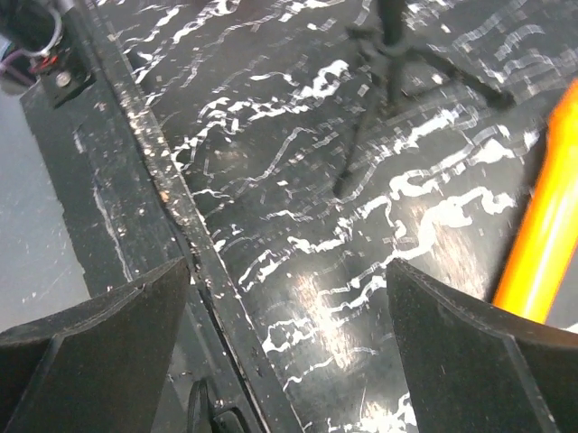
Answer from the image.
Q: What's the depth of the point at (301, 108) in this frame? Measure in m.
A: 0.344 m
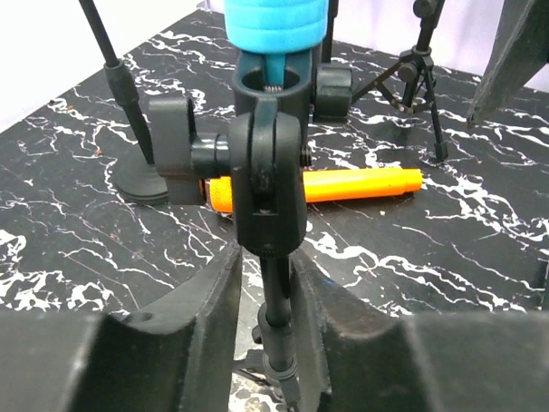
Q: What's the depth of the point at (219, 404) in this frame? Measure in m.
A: 0.088 m
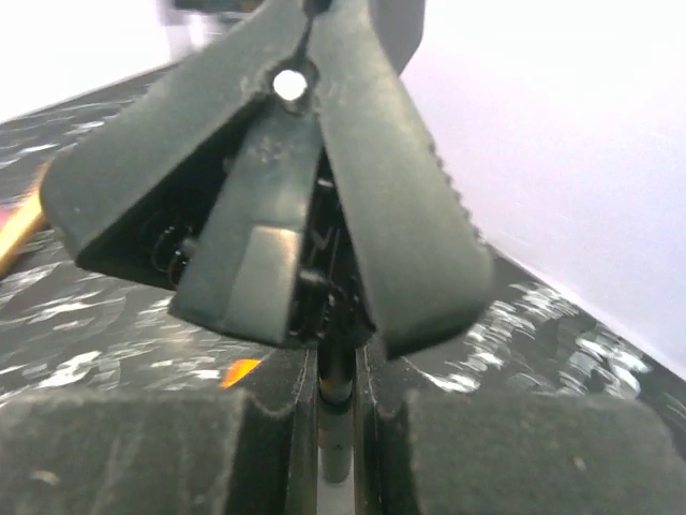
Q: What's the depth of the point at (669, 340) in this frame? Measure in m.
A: 0.508 m
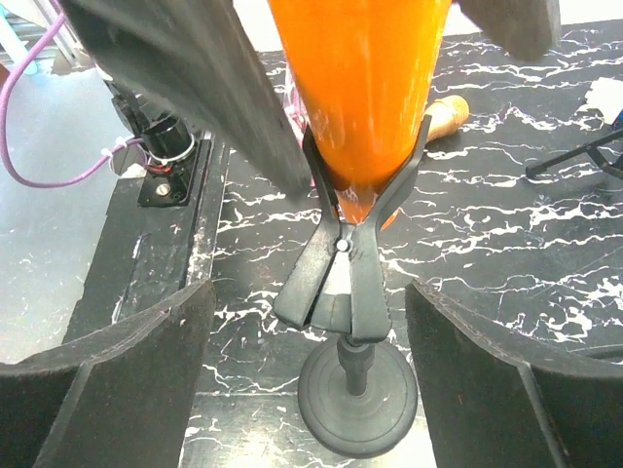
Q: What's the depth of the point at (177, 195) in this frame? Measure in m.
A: 0.510 m
